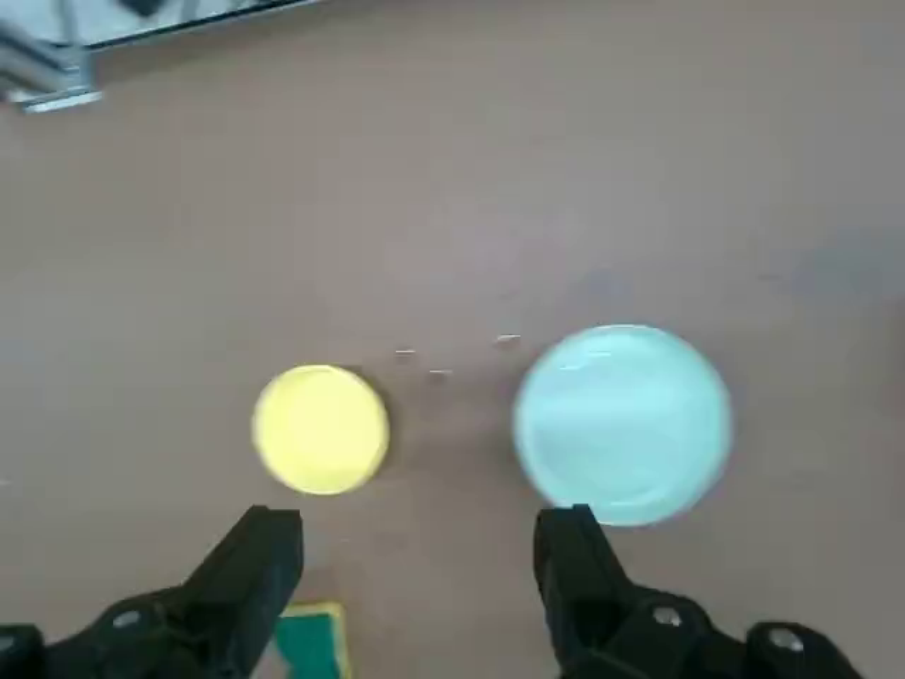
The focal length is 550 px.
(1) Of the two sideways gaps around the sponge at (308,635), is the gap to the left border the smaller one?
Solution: yes
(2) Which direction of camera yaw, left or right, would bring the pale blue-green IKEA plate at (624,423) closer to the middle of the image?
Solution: right
